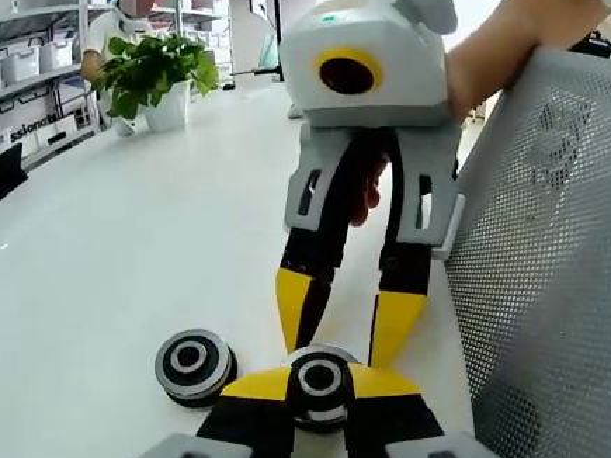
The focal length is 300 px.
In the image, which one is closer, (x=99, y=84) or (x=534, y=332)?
(x=534, y=332)

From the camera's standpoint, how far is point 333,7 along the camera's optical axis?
0.098 meters

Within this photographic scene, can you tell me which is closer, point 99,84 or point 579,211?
point 579,211

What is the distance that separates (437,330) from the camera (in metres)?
0.157

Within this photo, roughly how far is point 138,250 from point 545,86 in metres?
0.383

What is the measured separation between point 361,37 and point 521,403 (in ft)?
0.660

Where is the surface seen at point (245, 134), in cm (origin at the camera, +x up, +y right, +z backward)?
(19.2, -12.5, -57.6)

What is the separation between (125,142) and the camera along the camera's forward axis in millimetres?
706

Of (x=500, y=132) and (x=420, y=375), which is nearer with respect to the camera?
(x=420, y=375)

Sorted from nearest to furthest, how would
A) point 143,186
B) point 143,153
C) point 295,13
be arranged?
point 143,186 < point 143,153 < point 295,13

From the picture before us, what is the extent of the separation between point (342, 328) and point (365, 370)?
64 mm

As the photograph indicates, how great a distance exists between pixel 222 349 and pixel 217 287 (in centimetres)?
7.1

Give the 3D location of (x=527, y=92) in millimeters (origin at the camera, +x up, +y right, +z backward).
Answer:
(115, 180, -175)

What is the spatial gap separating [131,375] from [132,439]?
0.140 ft

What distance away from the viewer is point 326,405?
4.42 inches

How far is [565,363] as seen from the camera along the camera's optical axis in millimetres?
99

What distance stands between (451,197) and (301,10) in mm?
6144

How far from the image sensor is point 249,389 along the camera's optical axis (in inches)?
3.51

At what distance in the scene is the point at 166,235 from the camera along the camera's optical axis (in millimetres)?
272

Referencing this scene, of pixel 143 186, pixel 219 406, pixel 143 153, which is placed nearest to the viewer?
pixel 219 406

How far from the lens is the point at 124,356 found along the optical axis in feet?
0.504

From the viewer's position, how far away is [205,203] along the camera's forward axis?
0.323 metres

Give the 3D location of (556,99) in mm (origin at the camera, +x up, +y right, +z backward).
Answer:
(99, 183, -145)
